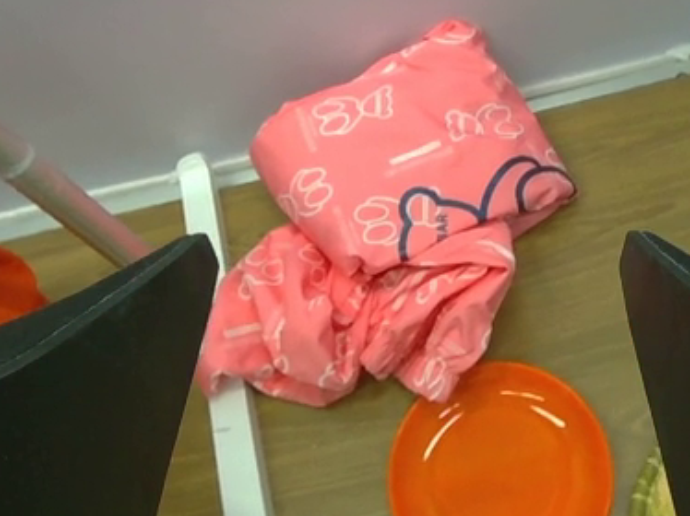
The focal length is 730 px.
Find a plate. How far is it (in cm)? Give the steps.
Location: (500, 470)
Edge pixels: (390, 479), (611, 479)
Span in pixels = 611 - 390 = 221 px
True span ~ 14.9 cm
Distance = focal length * true span / span in pixels = 730 * 14.9 / 221 = 49.2 cm
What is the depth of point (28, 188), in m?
0.413
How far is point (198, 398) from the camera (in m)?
0.571
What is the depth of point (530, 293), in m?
0.574
